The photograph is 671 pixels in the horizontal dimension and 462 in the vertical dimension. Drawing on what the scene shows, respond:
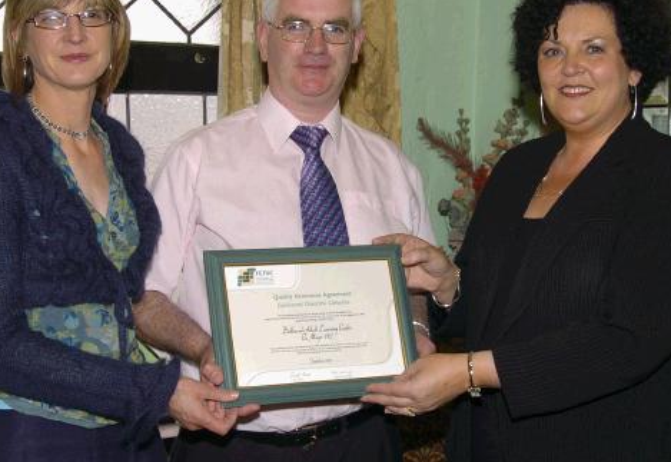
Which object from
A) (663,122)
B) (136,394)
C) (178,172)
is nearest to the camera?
(136,394)

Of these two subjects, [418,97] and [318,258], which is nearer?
[318,258]

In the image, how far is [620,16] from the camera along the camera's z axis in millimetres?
2434

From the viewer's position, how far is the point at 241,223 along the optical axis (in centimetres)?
255

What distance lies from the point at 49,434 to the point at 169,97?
7.07ft

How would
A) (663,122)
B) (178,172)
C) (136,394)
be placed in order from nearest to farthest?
(136,394) < (178,172) < (663,122)

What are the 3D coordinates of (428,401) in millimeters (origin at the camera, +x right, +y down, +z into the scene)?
(204, 373, 2356)

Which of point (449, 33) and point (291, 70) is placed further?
point (449, 33)

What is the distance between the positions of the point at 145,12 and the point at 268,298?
2077mm

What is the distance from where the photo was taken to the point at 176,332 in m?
2.44

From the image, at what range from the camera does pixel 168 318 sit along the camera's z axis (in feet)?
8.10

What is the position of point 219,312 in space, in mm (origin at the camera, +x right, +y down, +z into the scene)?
(-247, 174, 2294)

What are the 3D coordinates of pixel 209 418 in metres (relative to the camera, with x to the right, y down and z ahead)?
(-0.26, 0.39, 2.24)

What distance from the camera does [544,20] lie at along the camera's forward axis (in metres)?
2.54

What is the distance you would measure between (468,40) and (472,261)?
87.0 inches

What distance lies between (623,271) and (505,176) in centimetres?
52

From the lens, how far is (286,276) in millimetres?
2361

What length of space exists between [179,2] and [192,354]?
2.09 m

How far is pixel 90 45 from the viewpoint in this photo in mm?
2252

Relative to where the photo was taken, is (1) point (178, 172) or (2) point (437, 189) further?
(2) point (437, 189)

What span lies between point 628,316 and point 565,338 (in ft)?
0.45

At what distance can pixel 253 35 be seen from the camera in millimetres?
3898

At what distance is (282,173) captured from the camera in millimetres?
2630
